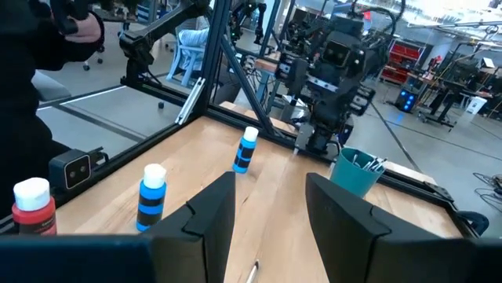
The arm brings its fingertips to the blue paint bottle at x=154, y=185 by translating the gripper 13.4 cm to the left, 11.5 cm down and 19.0 cm forward.
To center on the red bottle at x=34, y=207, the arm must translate left.
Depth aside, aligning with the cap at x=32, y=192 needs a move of 22.6 cm to the left and 8.1 cm down.
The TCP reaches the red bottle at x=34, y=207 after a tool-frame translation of 22.7 cm to the left, 9.8 cm down and 11.7 cm forward.
